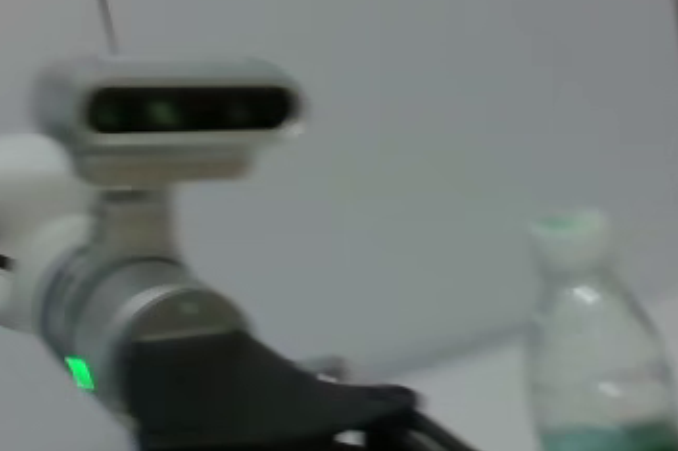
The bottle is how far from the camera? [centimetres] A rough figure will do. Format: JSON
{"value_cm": 50}
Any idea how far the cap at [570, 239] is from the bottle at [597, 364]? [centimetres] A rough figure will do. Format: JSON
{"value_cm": 5}
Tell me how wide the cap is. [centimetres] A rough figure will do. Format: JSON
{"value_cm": 3}
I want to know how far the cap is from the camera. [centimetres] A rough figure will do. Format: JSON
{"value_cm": 50}
